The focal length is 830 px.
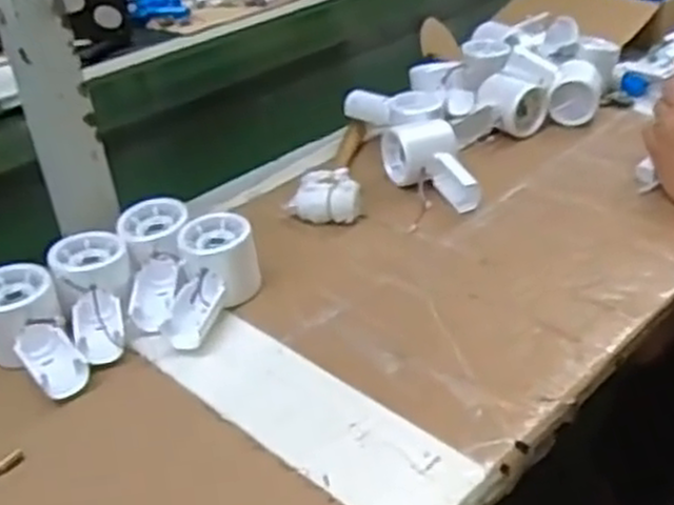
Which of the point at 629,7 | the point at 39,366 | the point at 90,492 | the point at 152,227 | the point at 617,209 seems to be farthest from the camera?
the point at 629,7

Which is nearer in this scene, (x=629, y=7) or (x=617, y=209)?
(x=617, y=209)

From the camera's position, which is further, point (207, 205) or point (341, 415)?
point (207, 205)

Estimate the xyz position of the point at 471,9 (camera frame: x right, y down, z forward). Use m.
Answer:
(0.305, -0.550, 1.876)

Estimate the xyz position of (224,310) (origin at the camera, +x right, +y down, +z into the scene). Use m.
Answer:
(-0.089, 0.047, 0.667)

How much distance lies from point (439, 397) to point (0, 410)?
306 millimetres

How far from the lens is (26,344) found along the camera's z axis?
24.26 inches

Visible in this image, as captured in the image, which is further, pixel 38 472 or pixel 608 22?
pixel 608 22

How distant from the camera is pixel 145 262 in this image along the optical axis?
68.7 cm

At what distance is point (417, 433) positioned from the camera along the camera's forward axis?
0.545 m

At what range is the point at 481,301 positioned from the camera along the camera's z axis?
0.663m

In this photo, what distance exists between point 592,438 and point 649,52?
57.8cm

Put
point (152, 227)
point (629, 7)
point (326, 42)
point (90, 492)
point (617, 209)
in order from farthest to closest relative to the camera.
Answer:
point (326, 42) → point (629, 7) → point (617, 209) → point (152, 227) → point (90, 492)

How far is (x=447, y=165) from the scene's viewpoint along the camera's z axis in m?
0.790

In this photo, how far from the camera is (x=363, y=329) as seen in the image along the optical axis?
64.2cm

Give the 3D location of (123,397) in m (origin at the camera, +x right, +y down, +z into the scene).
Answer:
(-0.152, 0.103, 0.598)

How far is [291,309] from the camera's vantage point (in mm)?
667

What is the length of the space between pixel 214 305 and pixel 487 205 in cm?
28.6

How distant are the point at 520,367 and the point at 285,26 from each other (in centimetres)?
117.4

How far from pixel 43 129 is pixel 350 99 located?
348mm

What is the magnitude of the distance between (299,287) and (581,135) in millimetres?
404

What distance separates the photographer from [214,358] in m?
0.629

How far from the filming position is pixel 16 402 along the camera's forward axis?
0.593 m
